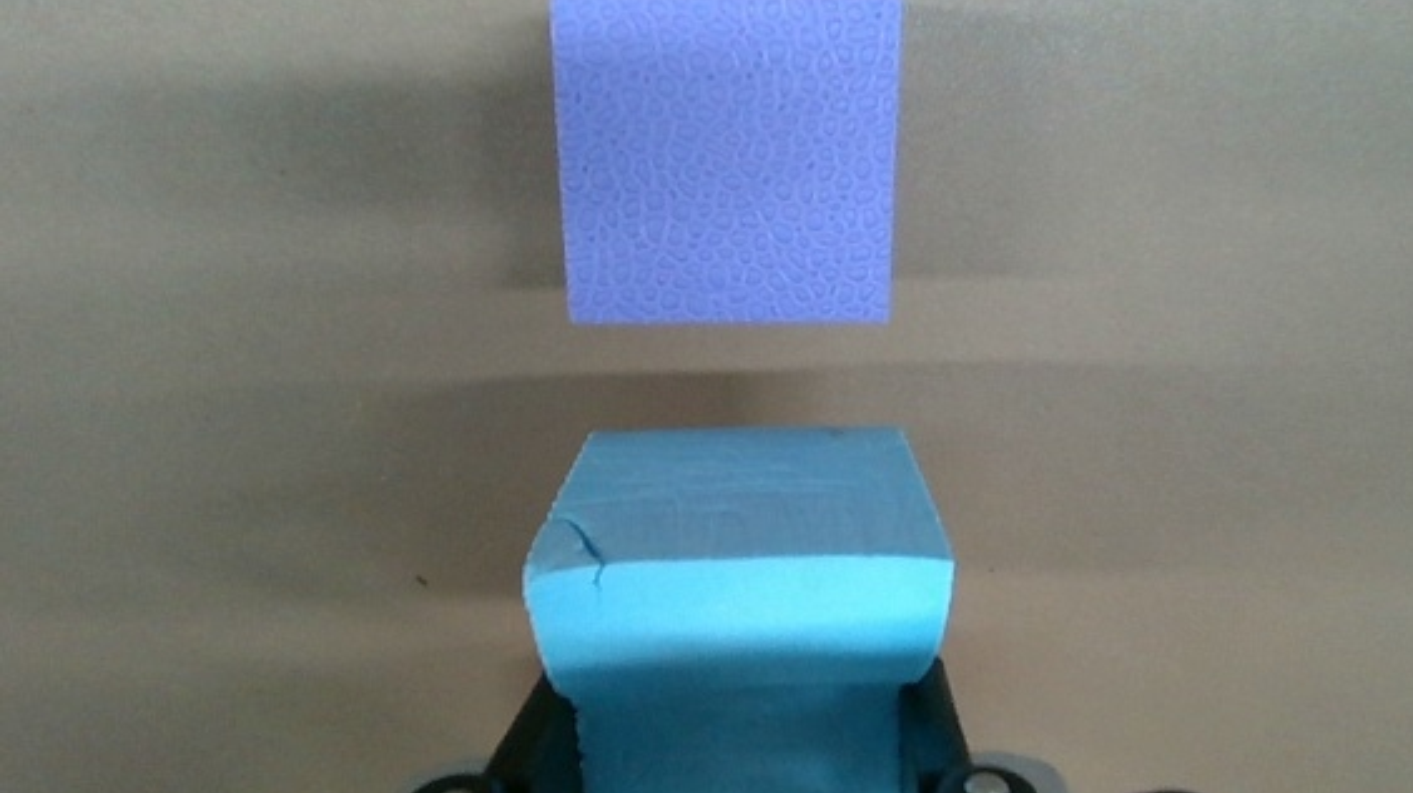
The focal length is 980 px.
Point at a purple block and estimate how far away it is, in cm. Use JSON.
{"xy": [724, 159], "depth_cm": 16.5}
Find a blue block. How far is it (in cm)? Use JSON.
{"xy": [741, 590], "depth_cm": 13.5}
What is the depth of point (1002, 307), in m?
0.24
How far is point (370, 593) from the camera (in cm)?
26.1
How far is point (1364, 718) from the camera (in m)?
0.29
